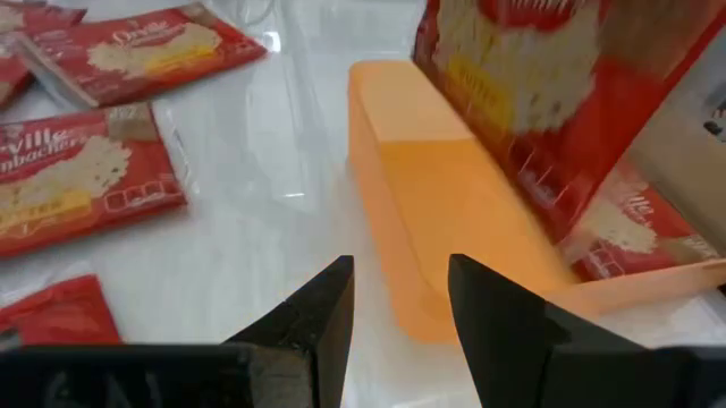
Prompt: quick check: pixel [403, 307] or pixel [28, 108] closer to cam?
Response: I'd say pixel [403, 307].

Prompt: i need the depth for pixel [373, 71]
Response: Its depth is about 25.1cm.

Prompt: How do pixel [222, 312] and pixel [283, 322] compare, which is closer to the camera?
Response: It looks like pixel [283, 322] is nearer.

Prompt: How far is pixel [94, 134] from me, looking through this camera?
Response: About 23.7cm from the camera.

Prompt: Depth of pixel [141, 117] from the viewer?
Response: Depth: 25.8cm.

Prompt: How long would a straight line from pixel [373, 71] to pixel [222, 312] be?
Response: ~17.9cm

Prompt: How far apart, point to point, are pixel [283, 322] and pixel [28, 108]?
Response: About 31.7cm apart.

